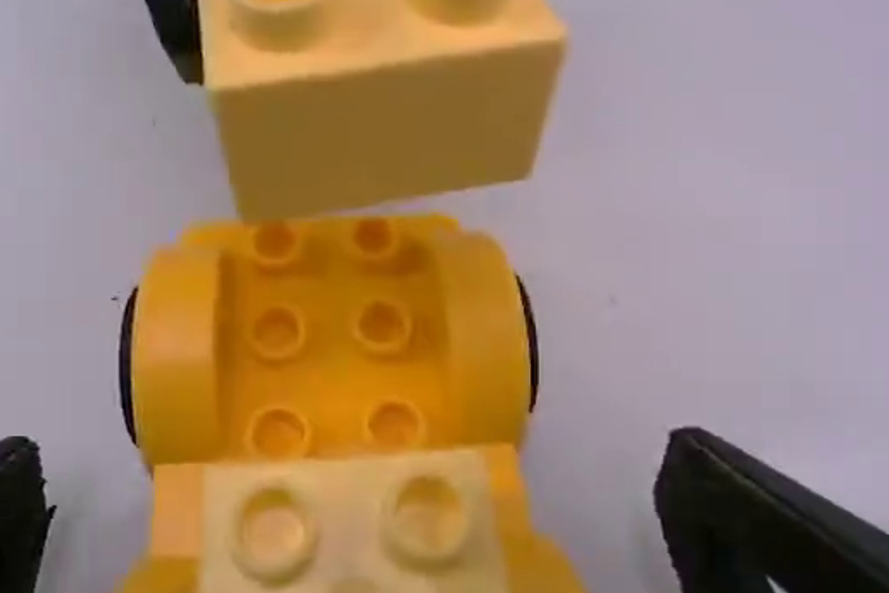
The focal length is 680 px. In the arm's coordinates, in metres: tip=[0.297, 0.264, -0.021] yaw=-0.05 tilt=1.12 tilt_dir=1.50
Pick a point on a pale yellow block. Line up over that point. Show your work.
Pale yellow block: pixel (369, 542)
Spot straight below the gripper: (355, 471)
Error right in the image ≈ 0.001 m
Error up in the image ≈ -0.014 m
Image right, in the arm's axes = (cos(yaw), sin(yaw)) = (cos(-0.05), sin(-0.05)) = (0.999, -0.050)
Image up, in the arm's axes = (-sin(yaw), cos(yaw)) = (0.050, 0.999)
Move = error right * image right + error up * image up = 0.001 * (0.999, -0.050) + (-0.014) * (0.050, 0.999) = (0.000, -0.014) m
Goal = tip + move = (0.297, 0.264) + (0.000, -0.014) = (0.297, 0.250) m
Distance to move = sqrt(0.000^2 + (-0.014)^2) = 0.014 m
Lined up before the move (within 0.02 m)? 0.014 < 0.02, so yes
